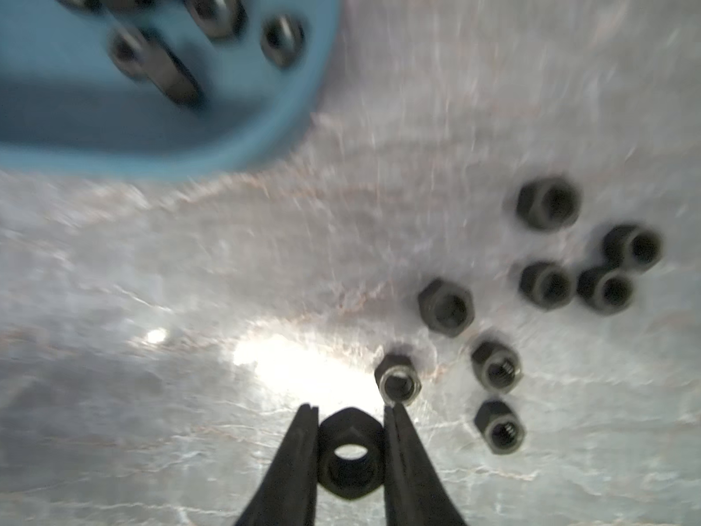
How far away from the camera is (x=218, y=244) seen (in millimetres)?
145

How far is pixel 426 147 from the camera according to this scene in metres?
0.14

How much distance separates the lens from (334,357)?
155mm

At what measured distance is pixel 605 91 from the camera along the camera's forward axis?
14.5cm

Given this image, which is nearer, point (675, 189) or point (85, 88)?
point (85, 88)

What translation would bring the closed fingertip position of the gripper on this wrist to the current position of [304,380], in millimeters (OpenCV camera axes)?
(-23, 9, 59)

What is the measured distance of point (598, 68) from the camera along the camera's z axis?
144 millimetres

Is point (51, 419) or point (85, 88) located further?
point (51, 419)

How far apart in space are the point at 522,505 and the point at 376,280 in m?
0.15

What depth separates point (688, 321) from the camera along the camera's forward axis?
0.16 meters

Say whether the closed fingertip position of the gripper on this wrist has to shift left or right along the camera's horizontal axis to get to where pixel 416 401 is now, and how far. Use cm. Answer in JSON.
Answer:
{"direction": "right", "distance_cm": 3.6}

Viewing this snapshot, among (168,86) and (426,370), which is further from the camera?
(426,370)

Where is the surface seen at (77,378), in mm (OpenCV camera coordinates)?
(-140, 55, 150)

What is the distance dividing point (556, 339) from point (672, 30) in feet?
0.50

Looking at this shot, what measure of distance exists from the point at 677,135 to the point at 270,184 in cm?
20.6

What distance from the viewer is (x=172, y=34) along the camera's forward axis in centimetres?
13.0

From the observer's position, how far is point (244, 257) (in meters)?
0.15

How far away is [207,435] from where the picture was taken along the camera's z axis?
157mm

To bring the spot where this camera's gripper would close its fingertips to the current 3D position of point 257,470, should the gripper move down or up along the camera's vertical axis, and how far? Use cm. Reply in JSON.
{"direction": "down", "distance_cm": 5.6}

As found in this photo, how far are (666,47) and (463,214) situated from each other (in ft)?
0.41

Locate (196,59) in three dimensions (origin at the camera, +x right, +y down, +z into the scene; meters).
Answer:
(-0.071, -0.087, 0.132)

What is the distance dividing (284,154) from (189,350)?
0.342 feet

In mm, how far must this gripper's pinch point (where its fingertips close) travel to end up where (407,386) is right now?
65

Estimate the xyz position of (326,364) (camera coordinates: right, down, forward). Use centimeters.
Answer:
(-1.3, 4.9, 15.5)

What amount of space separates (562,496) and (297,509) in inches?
7.32
